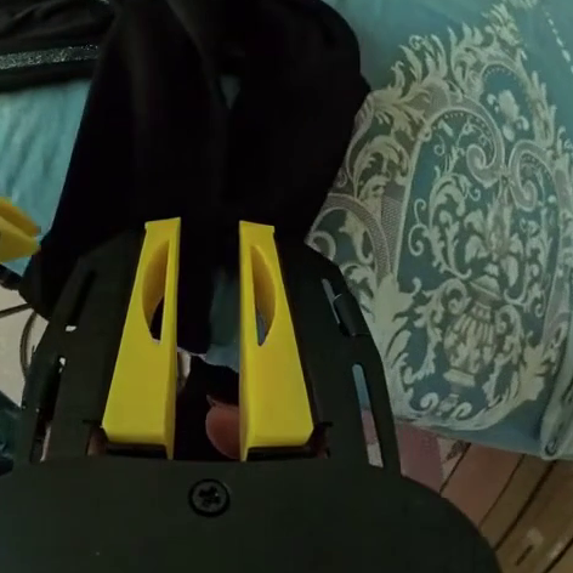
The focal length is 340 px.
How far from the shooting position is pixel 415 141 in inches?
12.46

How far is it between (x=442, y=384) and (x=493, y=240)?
0.512 ft

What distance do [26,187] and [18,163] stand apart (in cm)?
2.6

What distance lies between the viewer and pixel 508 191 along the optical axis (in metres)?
0.344

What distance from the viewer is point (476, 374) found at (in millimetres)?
345

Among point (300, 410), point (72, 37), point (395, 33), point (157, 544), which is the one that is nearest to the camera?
point (157, 544)

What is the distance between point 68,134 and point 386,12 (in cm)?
36.4

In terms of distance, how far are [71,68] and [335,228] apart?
0.957 feet

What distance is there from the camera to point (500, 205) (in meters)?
0.342

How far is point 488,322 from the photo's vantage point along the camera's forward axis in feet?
1.131

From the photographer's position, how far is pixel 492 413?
35.8cm

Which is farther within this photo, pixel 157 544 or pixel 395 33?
pixel 395 33

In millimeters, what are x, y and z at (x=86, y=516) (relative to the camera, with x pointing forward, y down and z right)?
(42, 38, -29)

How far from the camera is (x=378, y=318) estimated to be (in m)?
0.314

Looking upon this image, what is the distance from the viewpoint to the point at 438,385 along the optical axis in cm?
33.6

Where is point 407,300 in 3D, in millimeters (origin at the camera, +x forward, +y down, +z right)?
(321, 15, 115)

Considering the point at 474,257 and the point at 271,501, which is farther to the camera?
the point at 474,257

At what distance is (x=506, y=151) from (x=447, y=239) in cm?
14.3

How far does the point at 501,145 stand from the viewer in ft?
1.114

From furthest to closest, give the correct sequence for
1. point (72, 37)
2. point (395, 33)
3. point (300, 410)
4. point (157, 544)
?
point (395, 33) > point (72, 37) > point (300, 410) > point (157, 544)

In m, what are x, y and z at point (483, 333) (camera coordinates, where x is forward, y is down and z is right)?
(0.344, 0.054, 0.212)

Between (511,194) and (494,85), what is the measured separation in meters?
0.132
